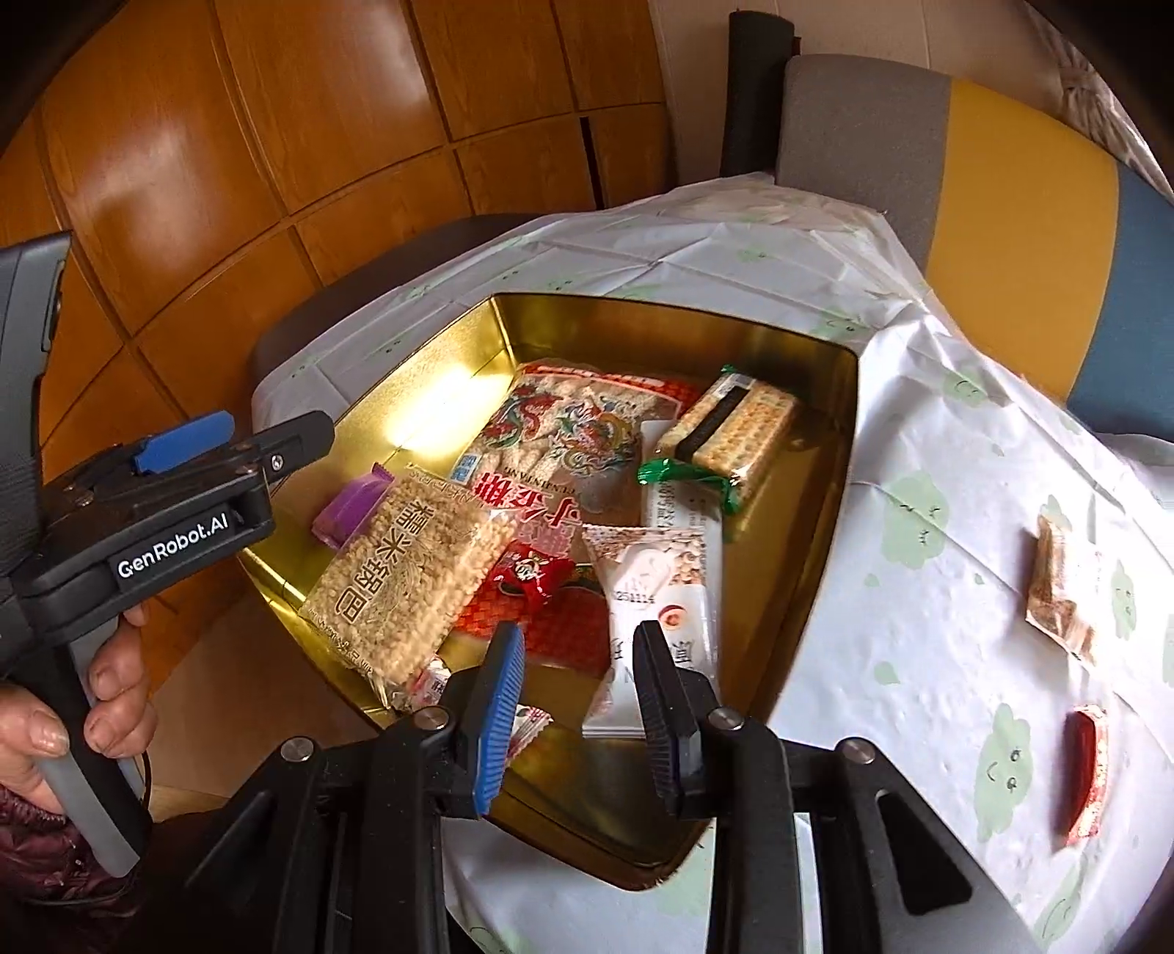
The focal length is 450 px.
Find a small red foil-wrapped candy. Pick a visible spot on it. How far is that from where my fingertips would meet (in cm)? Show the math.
Where the fingertips would meet: at (580, 636), depth ≈ 12.9 cm
Small red foil-wrapped candy: at (523, 571), depth ≈ 20.1 cm
Ahead = object depth - fingertip depth = 20.1 - 12.9 = 7.2 cm
Right of the fingertips ≈ -2.5 cm
Down from the fingertips ≈ -1.0 cm
Distance = sqrt(ahead^2 + right^2 + down^2) = sqrt(7.2^2 + (-2.5)^2 + (-1.0)^2) = 7.7 cm
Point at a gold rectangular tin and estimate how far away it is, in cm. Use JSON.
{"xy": [580, 800], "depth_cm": 15.3}
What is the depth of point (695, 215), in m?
0.535
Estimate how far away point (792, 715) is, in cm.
15.7
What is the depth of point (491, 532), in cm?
21.1
